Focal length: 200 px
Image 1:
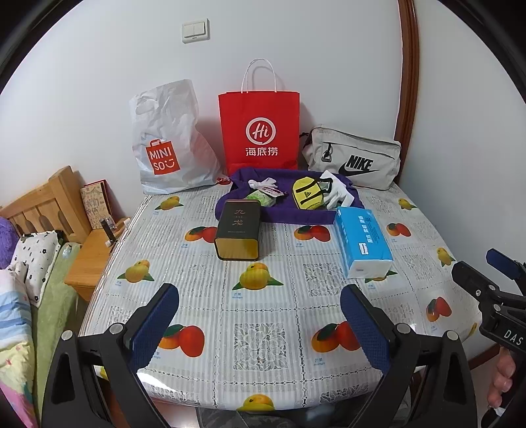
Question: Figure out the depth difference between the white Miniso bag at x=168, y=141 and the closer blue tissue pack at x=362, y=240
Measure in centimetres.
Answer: 10.4 centimeters

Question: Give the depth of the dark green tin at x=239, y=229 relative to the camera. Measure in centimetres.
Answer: 36.6 centimeters

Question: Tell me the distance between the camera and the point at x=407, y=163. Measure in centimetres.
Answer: 67.8 centimeters

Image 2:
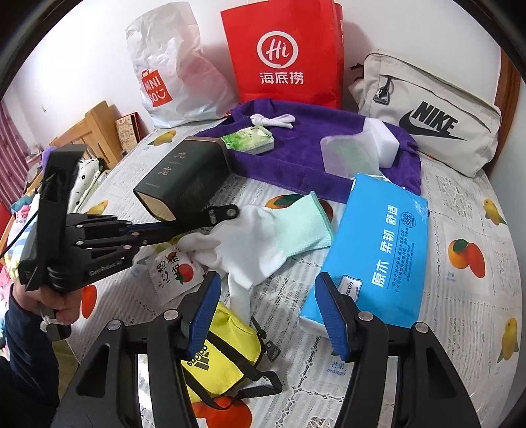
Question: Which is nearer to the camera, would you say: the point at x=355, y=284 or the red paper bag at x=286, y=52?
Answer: the point at x=355, y=284

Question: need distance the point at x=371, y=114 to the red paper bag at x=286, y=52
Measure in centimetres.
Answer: 20.6 centimeters

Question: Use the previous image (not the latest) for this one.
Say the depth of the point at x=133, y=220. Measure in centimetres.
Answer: 48.9 centimeters

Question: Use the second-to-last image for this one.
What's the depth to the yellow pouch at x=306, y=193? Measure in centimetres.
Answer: 50.1 centimeters

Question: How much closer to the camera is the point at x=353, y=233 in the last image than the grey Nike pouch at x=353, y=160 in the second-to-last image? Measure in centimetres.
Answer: 41.2 centimeters

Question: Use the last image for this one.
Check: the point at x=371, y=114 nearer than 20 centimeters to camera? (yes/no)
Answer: no

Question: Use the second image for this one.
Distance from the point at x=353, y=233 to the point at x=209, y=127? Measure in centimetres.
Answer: 40.8 centimeters

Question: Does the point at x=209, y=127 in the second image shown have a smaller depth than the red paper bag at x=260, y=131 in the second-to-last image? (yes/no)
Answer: yes

